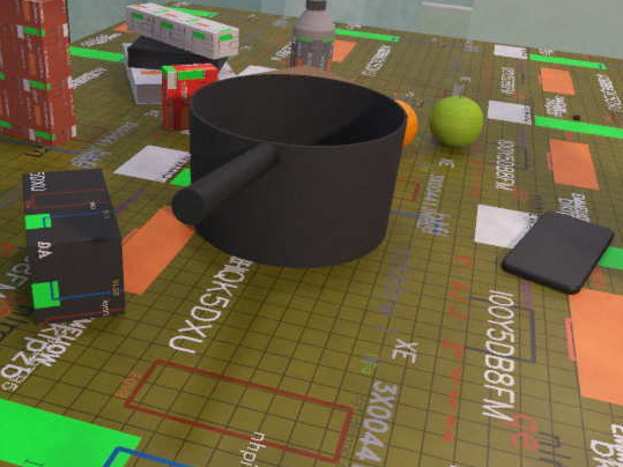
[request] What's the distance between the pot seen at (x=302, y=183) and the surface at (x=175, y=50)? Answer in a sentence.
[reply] The pot seen at (x=302, y=183) and the surface at (x=175, y=50) are 50.9cm apart.
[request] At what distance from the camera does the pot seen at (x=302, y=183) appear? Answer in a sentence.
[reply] From the viewpoint of this photo, the pot seen at (x=302, y=183) is 57.6cm away.
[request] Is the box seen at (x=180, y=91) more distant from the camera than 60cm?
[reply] Yes.
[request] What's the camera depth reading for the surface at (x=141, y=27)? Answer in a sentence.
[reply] In this image, the depth of the surface at (x=141, y=27) is roughly 104.8cm.
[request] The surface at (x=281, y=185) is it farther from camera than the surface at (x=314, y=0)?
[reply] No.
